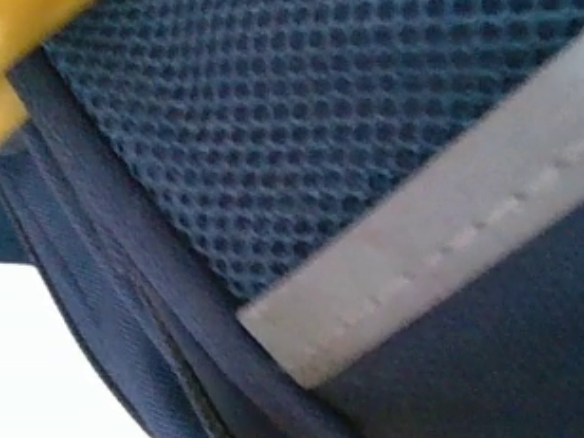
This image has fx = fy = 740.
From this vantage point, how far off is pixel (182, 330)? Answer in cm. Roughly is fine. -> 8 cm
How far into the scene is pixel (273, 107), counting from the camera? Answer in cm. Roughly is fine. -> 7 cm
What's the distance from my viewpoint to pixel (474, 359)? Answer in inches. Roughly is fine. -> 3 in
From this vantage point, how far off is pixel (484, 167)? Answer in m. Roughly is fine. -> 0.06 m
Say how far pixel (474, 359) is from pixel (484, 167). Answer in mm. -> 18 mm
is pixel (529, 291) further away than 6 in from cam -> No
